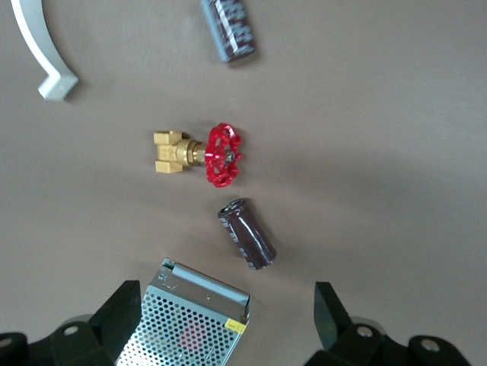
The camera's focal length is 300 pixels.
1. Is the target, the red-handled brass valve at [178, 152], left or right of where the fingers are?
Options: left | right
left
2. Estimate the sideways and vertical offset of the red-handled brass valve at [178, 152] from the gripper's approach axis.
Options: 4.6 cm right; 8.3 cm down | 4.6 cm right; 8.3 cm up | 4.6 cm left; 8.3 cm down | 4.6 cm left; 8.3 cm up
4.6 cm left; 8.3 cm up
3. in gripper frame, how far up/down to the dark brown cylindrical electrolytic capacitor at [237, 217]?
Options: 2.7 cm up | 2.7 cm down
2.7 cm up
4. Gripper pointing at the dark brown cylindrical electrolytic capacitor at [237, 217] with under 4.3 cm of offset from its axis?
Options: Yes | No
Yes
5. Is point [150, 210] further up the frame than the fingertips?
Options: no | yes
yes
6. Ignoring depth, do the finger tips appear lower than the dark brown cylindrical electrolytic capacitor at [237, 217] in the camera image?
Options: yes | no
yes
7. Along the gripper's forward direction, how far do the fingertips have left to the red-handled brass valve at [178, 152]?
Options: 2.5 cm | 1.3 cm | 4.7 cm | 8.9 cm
8.9 cm
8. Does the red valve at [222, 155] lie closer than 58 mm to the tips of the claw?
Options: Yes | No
No
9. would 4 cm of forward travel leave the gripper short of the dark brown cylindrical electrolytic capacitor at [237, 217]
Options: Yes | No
Yes
